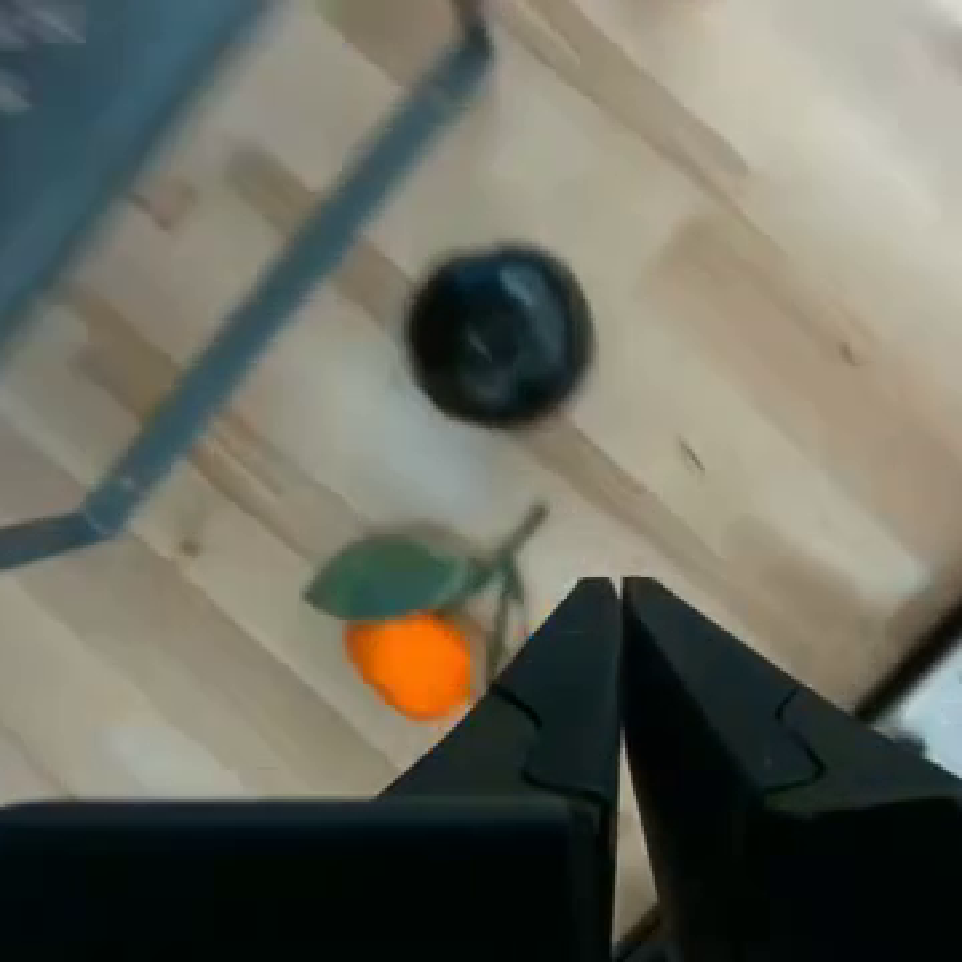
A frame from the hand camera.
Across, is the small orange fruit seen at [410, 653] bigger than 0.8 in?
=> Yes.
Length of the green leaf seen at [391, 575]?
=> 2.0 in.
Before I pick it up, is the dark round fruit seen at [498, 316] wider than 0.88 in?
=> Yes.
